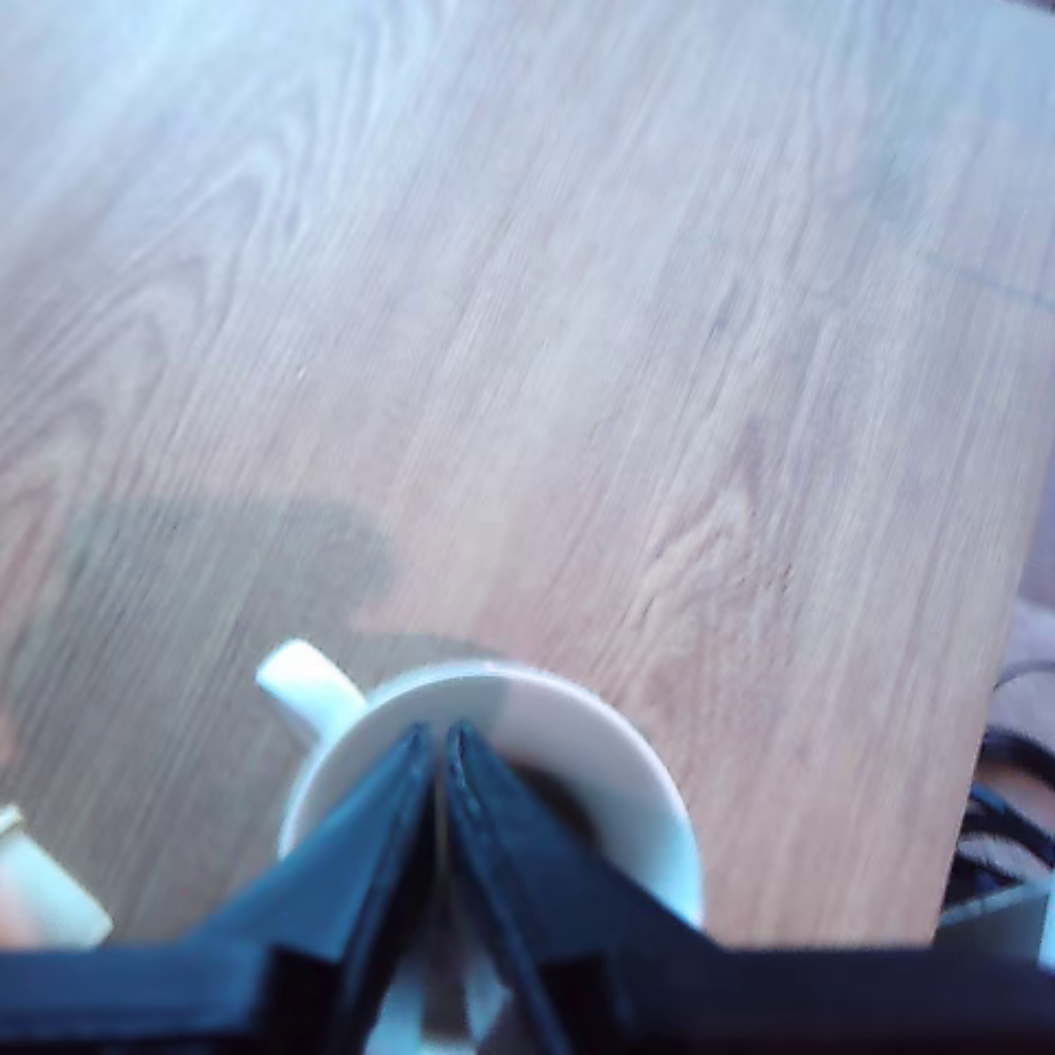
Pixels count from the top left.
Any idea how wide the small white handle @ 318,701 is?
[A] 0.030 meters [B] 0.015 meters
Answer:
B
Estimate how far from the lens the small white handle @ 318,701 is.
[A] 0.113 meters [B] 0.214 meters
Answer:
B
